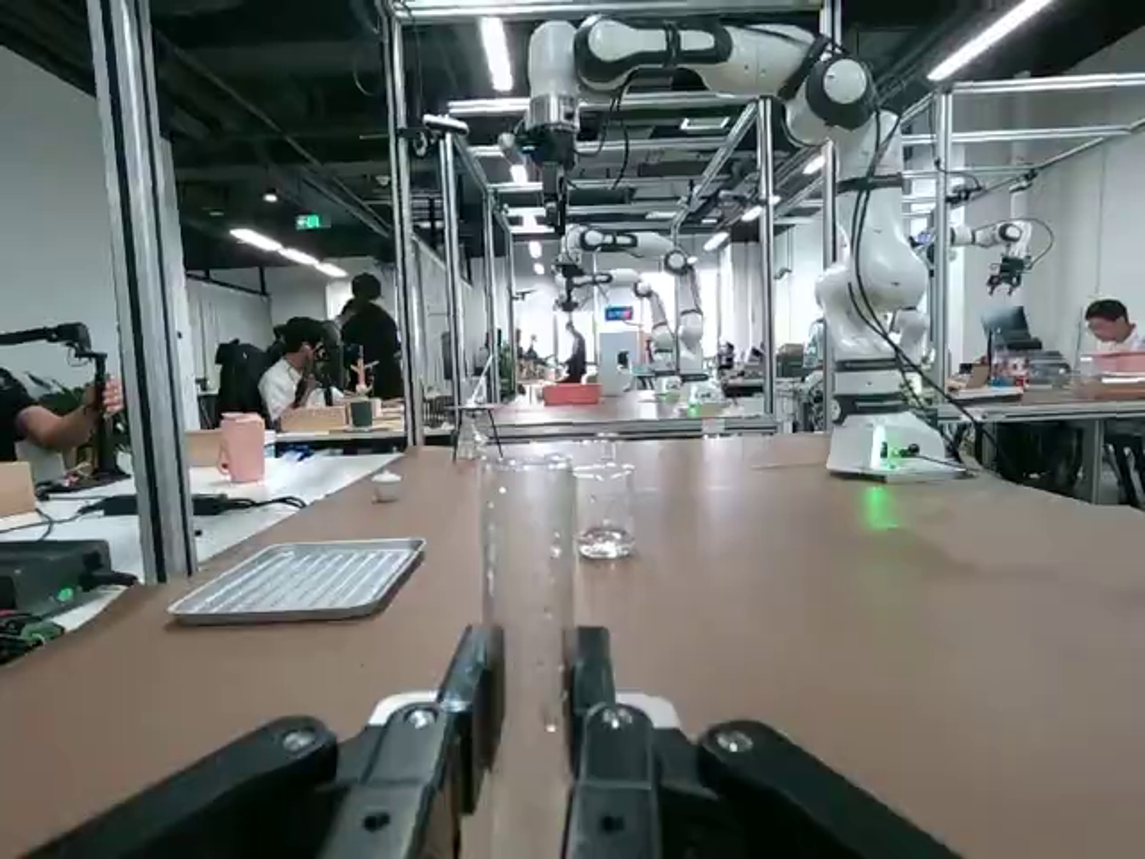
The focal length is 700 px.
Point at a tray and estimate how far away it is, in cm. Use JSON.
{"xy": [296, 580], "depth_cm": 73.4}
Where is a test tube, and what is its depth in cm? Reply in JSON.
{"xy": [526, 493], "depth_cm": 13.4}
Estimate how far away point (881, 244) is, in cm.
112.3
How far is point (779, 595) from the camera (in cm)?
64.1
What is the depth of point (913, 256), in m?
1.13
